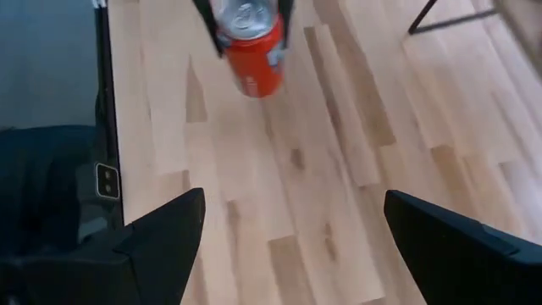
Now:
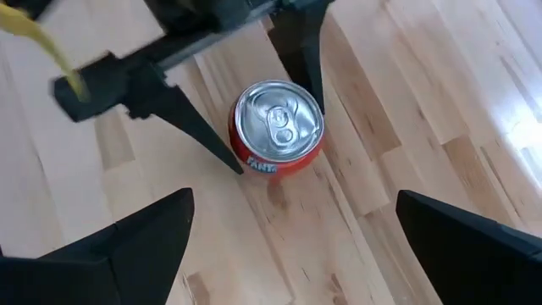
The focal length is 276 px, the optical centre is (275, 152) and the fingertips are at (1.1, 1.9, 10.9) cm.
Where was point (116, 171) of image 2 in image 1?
[194, 125]
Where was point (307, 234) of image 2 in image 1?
[314, 191]
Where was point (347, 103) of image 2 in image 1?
[359, 107]
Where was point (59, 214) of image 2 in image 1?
[155, 146]
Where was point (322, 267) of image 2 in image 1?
[320, 216]
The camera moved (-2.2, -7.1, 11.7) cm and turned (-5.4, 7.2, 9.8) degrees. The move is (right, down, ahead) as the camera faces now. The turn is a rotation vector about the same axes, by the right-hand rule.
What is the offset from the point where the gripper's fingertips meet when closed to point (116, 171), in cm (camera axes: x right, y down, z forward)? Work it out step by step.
Match in image 1: (194, 125)
Lens distortion: small
Corrected for the turn = (194, 125) rotated by (5.4, -7.2, -9.8) degrees = (148, 115)
Disparity in y = 115 - 171 = -56 px
Pixels from centre = 115 - 152 = -37 px
Depth = (focal length * move down - pixels from centre * move ahead) / disparity = (276 * (-7.1) - (-37) * 11.7) / (-56) = (-1959.6 - (-432.9)) / (-56) = -1526.7 / (-56) = 27.3 cm
Right of the camera: about -15.9 cm
Down from the camera: about 1.9 cm
Offset = (right, down, depth) - fingertips = (-15.9, 1.9, 27.3) - (1.1, 1.9, 10.9) = (-17.0, 0.0, 16.4) cm
Would closing now pinch that exact spot? no
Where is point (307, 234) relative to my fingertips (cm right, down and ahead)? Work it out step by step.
Match in image 1: (314, 191)
Lens distortion: small
Corrected for the turn = (314, 191) rotated by (5.4, -7.2, -9.8) degrees = (283, 160)
Disparity in y = 160 - 234 = -74 px
Pixels from centre = 160 - 152 = 8 px
Depth = (focal length * move down - pixels from centre * move ahead) / disparity = (276 * (-7.1) - 8 * 11.7) / (-74) = (-1959.6 - 93.6) / (-74) = -2053.2 / (-74) = 27.7 cm
Right of the camera = (x - centre x) * depth / focal length = (307 - 275) * 27.7 / 276 = 3.2 cm
Down from the camera = (y - centre y) * depth / focal length = (234 - 152) * 27.7 / 276 = 8.2 cm
Offset = (right, down, depth) - fingertips = (3.2, 8.2, 27.7) - (1.1, 1.9, 10.9) = (2.1, 6.3, 16.8) cm
Would closing now pinch that exact spot? no
